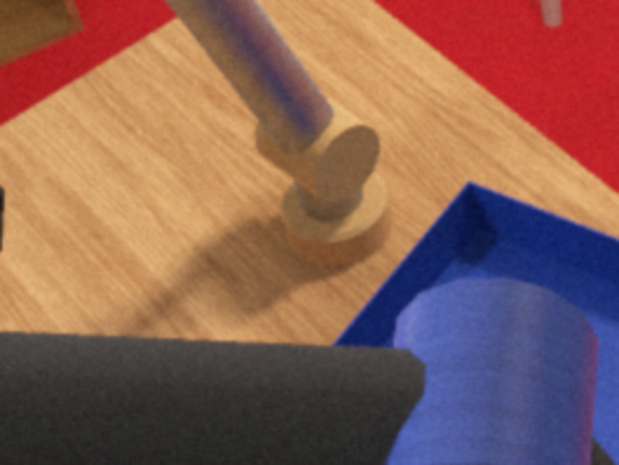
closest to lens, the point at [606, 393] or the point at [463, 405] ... The point at [463, 405].
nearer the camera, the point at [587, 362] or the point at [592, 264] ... The point at [587, 362].
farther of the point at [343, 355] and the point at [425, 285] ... The point at [425, 285].
